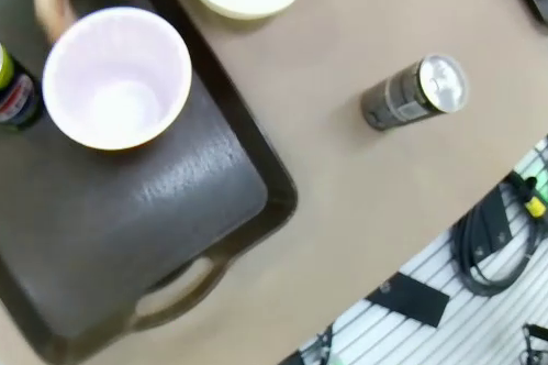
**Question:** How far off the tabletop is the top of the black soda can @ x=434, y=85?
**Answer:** 114 millimeters

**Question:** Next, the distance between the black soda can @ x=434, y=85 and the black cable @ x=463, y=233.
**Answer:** 382 millimeters

